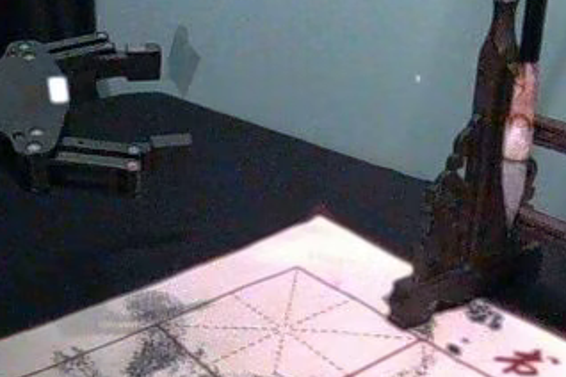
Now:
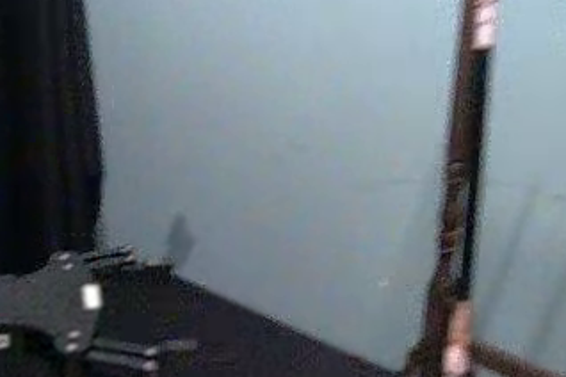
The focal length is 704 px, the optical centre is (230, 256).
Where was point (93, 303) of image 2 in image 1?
[60, 97]
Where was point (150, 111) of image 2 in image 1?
out of view
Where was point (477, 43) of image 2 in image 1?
out of view
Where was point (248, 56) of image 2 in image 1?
out of view
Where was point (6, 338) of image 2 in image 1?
out of view
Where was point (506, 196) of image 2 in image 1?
out of view
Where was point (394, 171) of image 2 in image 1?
out of view
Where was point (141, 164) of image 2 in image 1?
out of view
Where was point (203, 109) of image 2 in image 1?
out of view
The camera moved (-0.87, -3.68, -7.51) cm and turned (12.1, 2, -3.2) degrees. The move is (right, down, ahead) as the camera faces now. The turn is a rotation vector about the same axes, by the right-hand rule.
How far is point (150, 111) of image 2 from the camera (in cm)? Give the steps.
In image 1: out of view, so can't triangulate
Depth ≈ 88.6 cm
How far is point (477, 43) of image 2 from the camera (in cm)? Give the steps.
In image 1: out of view, so can't triangulate
Depth ≈ 35.1 cm
